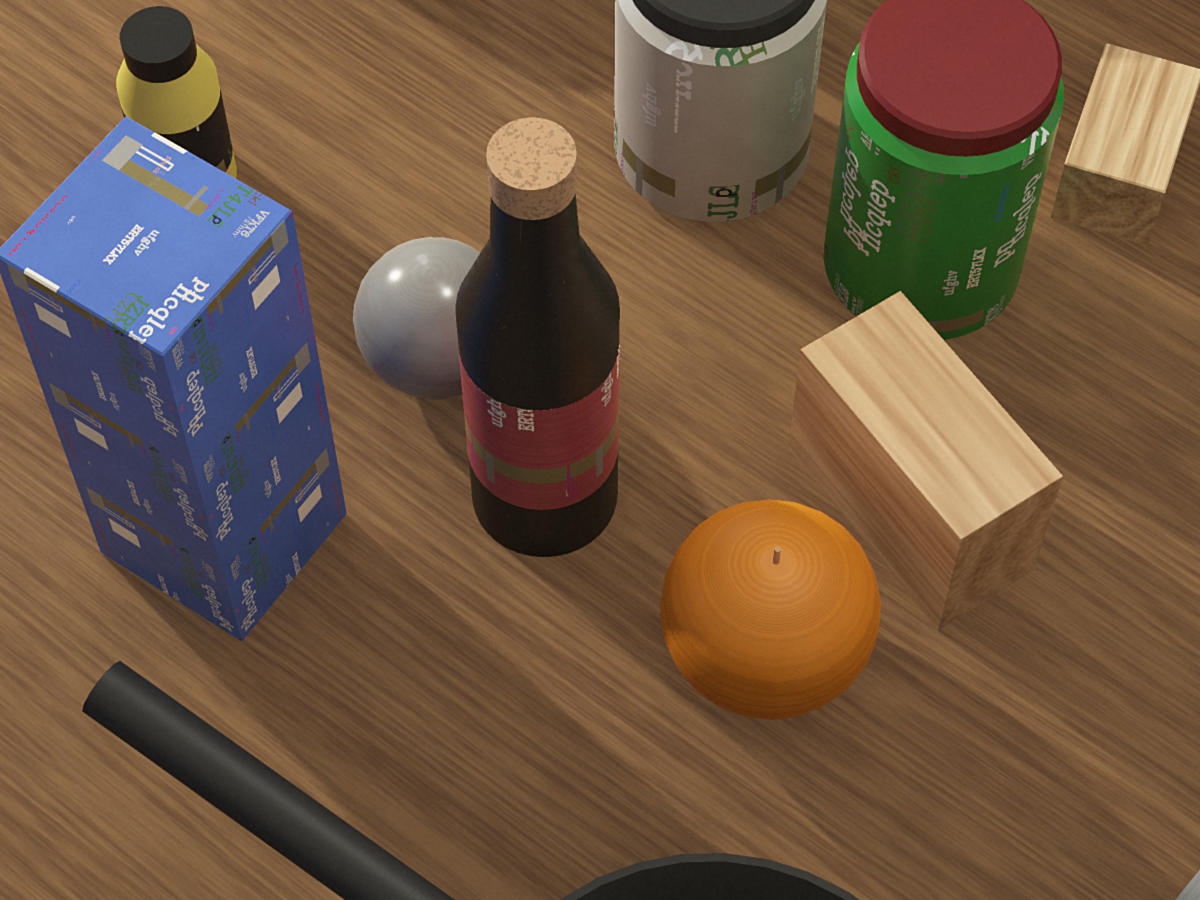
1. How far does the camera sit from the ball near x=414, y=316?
1.022 meters.
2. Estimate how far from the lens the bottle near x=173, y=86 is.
1.057 meters.
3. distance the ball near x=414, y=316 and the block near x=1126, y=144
0.316 meters.
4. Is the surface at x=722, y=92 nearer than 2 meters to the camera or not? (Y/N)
Y.
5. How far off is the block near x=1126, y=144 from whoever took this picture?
1.091 meters.
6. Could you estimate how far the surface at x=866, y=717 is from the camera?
1.001 meters.
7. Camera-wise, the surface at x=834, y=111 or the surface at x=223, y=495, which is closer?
The surface at x=223, y=495.
